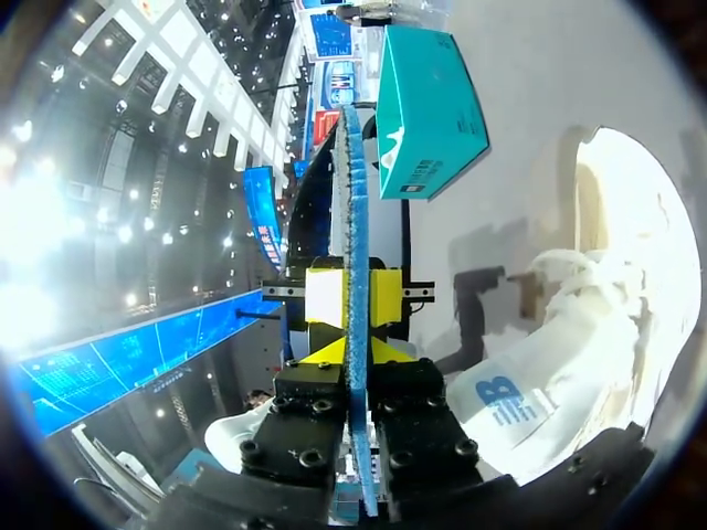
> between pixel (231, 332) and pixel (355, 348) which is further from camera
Pixel (231, 332).
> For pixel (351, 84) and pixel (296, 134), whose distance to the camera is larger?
Pixel (296, 134).
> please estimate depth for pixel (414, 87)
1 ft.
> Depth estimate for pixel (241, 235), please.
22 ft.
